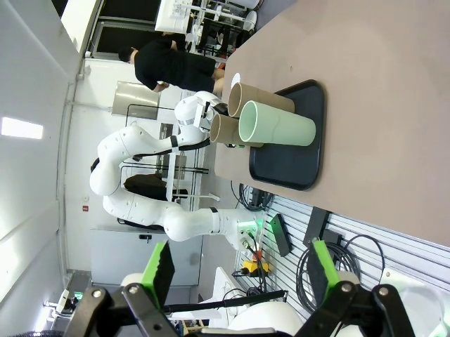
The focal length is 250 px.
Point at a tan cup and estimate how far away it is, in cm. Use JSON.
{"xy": [242, 93], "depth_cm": 55.6}
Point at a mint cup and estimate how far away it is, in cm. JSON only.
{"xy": [264, 123], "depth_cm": 48.1}
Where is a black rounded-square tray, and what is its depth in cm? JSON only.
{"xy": [291, 166], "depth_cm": 62.7}
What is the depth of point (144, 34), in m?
4.18
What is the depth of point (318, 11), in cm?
52.2
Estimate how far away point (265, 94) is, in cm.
58.8
